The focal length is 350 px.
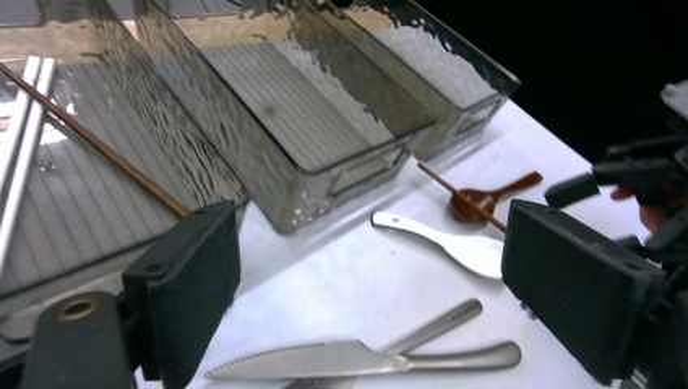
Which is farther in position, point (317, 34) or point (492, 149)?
point (492, 149)

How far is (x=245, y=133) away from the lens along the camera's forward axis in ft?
0.835

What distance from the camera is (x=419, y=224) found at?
314mm

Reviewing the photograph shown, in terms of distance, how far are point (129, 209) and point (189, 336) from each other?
210 mm

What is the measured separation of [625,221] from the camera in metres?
0.451

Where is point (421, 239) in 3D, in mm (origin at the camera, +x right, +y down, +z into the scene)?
(71, 40, 321)

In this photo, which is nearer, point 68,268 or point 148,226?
point 68,268

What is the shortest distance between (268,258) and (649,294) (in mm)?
229

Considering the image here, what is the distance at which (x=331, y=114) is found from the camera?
388 mm

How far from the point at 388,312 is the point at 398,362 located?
0.039m

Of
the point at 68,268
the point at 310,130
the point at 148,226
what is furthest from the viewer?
the point at 310,130

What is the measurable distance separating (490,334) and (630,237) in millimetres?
123

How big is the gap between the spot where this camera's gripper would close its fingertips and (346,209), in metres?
0.200

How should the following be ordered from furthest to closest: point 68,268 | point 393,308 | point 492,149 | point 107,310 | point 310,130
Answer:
1. point 492,149
2. point 310,130
3. point 393,308
4. point 68,268
5. point 107,310

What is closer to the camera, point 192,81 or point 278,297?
point 278,297

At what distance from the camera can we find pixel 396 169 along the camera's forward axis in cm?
34.1

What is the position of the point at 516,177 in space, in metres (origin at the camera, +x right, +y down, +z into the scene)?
(0.214, -0.022, 0.434)

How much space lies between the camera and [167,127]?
0.836 feet

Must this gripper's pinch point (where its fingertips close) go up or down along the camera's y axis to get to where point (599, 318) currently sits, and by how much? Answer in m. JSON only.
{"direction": "down", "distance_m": 0.017}

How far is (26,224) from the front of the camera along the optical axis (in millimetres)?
217

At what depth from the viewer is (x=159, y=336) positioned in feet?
0.211

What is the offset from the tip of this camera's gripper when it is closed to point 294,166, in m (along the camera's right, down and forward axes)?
(-0.040, -0.026, 0.109)

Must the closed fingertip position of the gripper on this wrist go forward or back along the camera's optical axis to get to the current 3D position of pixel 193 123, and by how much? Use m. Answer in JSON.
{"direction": "forward", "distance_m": 0.106}

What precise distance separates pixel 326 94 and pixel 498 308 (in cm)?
27.8

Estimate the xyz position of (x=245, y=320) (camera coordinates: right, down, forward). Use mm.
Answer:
(-64, 81, 229)

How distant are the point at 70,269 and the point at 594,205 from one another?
0.545 meters

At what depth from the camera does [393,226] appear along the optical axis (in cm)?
30.7
